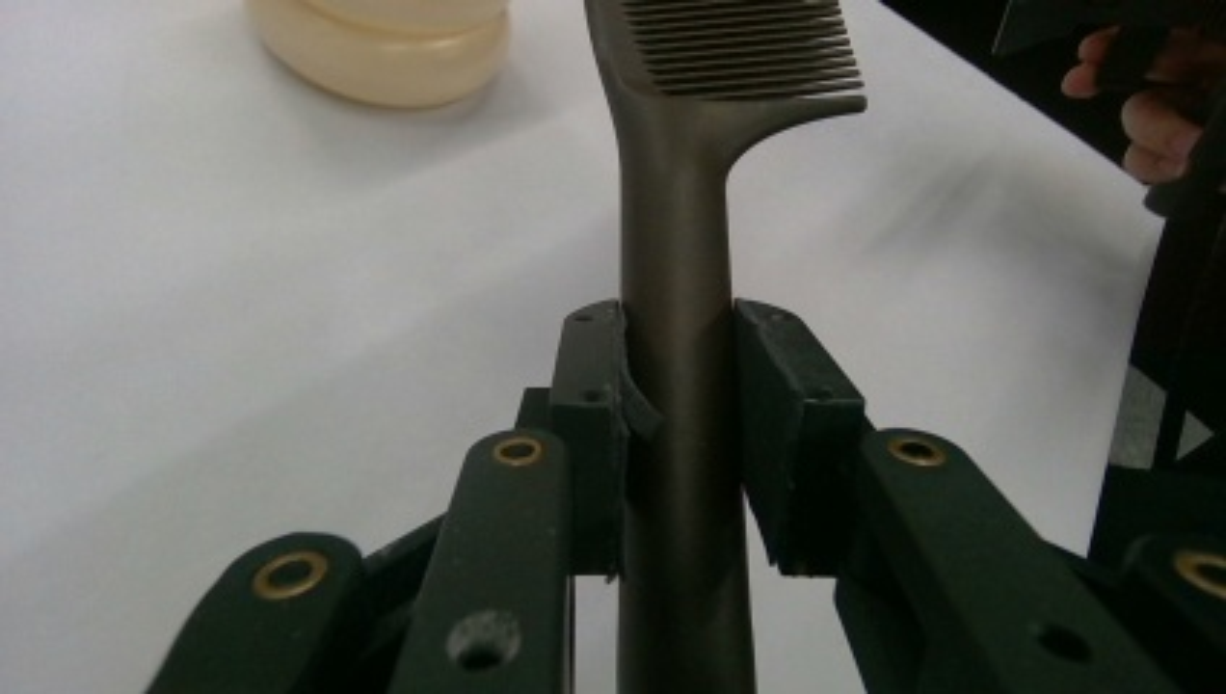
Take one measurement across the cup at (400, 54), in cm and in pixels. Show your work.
Real span ≈ 8.7 cm
Edges: (273, 54), (504, 54)
Span in pixels = 504 − 273 = 231 px
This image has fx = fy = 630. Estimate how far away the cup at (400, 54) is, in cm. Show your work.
Depth = focal length × real span / span in pixels = 630 × 8.7 / 231 = 23.7 cm
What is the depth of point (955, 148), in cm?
38.6
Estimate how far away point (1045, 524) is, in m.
0.243
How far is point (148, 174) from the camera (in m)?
0.201
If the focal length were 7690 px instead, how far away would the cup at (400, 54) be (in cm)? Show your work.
Depth = focal length × real span / span in pixels = 7690 × 8.7 / 231 = 289.6 cm
